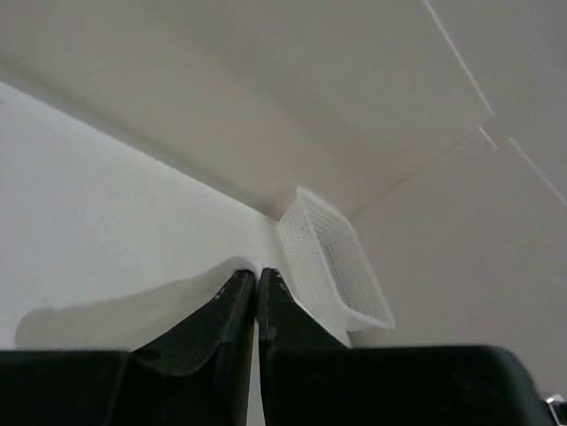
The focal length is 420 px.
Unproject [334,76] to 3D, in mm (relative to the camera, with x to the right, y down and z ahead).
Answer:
(97, -261, 815)

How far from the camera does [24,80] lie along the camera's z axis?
657mm

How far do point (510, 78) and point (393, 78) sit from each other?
29.3 centimetres

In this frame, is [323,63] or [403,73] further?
[403,73]

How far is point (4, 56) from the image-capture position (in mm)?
630

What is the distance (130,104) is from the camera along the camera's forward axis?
2.455ft

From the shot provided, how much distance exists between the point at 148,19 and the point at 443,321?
828 millimetres

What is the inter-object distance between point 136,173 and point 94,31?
23.4 centimetres

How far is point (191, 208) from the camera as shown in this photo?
32.19 inches

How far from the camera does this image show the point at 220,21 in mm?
677

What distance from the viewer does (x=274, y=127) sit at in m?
0.876

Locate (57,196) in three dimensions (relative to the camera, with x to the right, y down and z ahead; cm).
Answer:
(-31.9, -2.3, 58.1)

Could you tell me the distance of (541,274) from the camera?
841 millimetres

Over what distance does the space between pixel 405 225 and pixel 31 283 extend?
0.852 meters

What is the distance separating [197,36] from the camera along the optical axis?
686 mm

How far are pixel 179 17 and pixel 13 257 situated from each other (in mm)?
426

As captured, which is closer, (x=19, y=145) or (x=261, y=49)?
(x=19, y=145)

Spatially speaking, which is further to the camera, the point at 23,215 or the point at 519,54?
the point at 519,54

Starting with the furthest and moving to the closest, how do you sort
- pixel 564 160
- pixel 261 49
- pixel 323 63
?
pixel 564 160 > pixel 323 63 > pixel 261 49

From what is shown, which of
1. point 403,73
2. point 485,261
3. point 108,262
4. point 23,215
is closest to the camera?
point 23,215

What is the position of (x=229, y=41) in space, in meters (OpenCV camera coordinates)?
(-0.091, -0.285, 0.706)

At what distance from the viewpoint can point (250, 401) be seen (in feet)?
2.079

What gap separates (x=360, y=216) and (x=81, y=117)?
74.6cm
